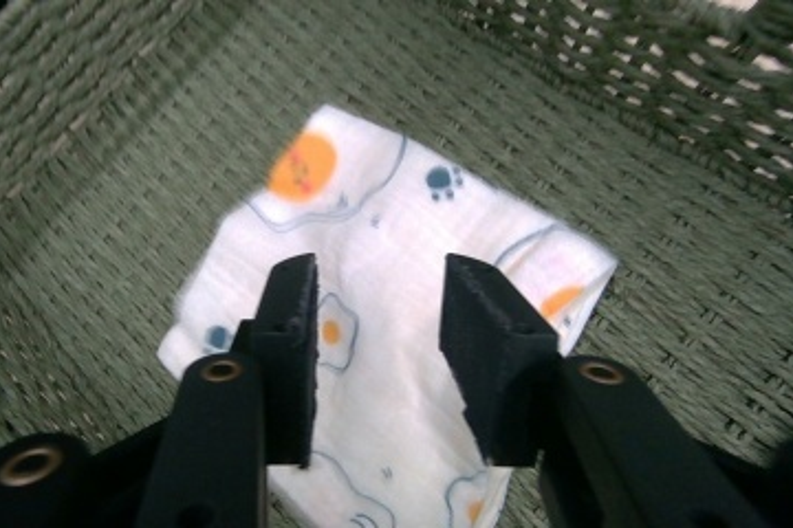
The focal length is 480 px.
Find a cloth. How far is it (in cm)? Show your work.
Position in the image: (366, 203)
Opposite edges: (286, 501), (466, 173)
Size in the image = sqrt((466 - 286)^2 + (501 - 173)^2) = 374 px
True size: about 15.5 cm
Depth = focal length * true size / size in the image = 480 * 15.5 / 374 = 19.9 cm
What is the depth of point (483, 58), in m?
0.221
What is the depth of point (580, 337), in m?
0.188
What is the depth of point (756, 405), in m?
0.170
